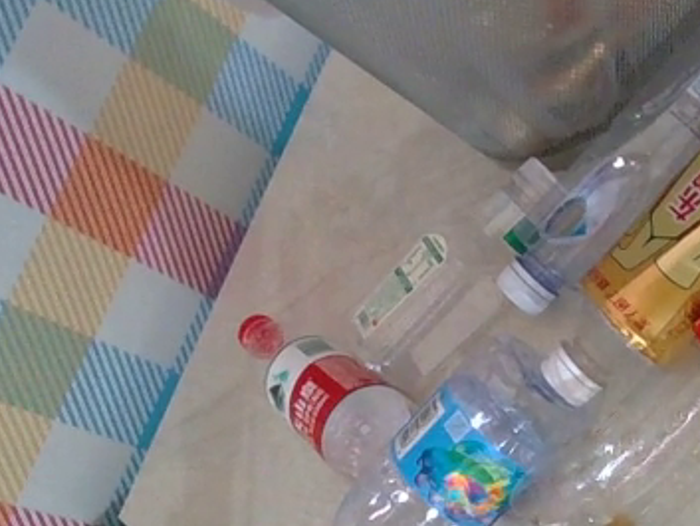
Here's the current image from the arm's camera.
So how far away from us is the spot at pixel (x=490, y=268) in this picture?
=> 46.4 cm.
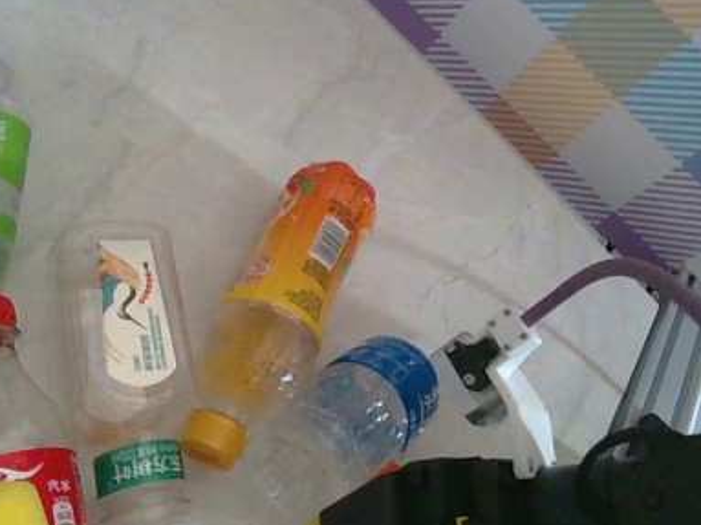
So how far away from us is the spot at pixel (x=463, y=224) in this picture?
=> 59.4 cm.
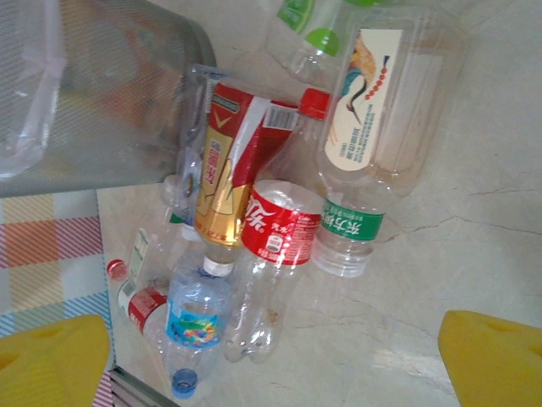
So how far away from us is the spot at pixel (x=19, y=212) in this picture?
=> 67.3 cm.
